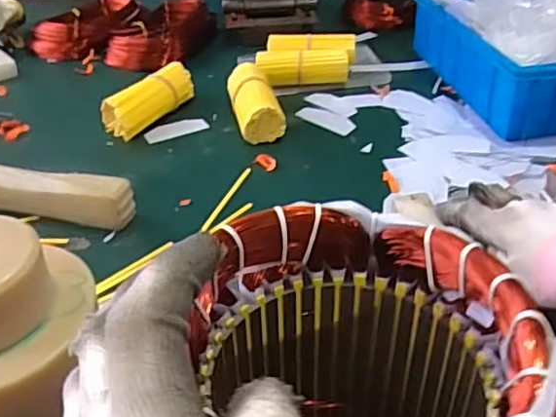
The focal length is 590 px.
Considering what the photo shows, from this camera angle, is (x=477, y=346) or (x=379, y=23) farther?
(x=379, y=23)

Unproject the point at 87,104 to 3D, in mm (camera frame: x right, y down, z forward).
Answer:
(-228, -124, 704)

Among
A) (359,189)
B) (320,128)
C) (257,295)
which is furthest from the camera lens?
(320,128)

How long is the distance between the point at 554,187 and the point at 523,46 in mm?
147

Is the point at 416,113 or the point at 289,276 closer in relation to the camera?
the point at 289,276

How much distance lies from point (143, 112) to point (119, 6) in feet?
1.13

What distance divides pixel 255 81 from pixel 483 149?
0.816 ft

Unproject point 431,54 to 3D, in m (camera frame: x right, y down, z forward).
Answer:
(0.191, -0.192, 0.738)

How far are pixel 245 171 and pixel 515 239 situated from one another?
27.6cm

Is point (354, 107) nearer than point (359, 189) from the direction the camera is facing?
No

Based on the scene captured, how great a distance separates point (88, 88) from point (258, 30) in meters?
0.25

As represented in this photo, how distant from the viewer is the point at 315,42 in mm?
749

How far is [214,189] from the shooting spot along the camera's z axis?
56.5cm

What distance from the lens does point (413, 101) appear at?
676 mm

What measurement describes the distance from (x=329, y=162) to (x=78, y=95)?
340 mm

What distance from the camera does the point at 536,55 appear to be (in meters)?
0.56

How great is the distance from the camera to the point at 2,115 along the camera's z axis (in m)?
0.67

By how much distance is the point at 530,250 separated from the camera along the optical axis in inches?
14.73

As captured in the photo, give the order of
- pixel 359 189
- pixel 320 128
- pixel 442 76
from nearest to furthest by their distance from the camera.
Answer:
1. pixel 359 189
2. pixel 320 128
3. pixel 442 76

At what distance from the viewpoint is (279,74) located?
27.55 inches

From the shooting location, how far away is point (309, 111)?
0.67 m

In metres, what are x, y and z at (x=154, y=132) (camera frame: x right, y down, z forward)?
(-0.134, -0.082, 0.640)

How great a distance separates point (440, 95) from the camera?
67.8 centimetres
